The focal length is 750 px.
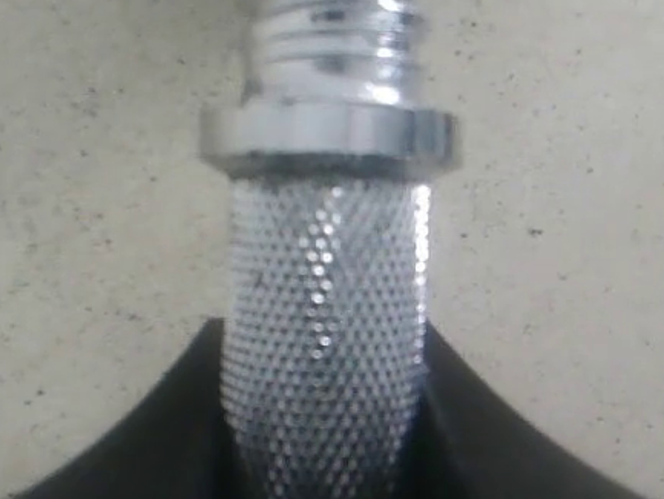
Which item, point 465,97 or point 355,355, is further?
point 465,97

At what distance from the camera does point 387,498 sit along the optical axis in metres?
0.090

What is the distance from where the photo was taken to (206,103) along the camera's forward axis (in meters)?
0.142

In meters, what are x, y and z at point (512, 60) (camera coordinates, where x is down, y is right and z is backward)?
(-0.038, 0.037, -0.154)

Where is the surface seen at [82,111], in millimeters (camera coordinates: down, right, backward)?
(-25, -46, -138)

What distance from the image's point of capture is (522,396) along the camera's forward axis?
153mm

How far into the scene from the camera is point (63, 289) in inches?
5.39

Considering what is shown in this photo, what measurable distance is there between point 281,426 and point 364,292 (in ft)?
0.060

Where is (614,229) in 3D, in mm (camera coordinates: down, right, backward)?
(-4, 58, -157)

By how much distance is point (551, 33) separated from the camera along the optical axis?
0.156 m

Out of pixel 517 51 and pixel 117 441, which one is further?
pixel 517 51

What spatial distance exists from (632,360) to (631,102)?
53 millimetres

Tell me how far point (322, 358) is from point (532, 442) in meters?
0.025

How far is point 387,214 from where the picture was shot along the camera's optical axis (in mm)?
90

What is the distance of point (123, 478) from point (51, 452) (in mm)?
70

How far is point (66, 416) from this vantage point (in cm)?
13.7

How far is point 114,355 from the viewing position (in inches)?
5.44

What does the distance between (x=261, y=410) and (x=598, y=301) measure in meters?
0.091

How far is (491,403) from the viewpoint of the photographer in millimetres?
93

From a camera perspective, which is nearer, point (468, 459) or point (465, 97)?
point (468, 459)

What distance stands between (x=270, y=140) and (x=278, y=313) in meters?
0.020
